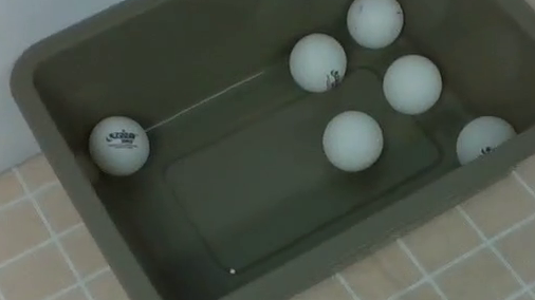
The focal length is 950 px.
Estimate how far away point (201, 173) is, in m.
0.654
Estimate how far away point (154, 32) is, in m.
0.620
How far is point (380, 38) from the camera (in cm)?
67.7
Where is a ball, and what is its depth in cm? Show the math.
Position in the image: (354, 142)
Opposite edges: (323, 141), (383, 141)
Size in pixels = 383 - 323 = 60 px
True size ~ 4.0 cm
Distance = focal length * true size / size in pixels = 950 * 4.0 / 60 = 63.3 cm
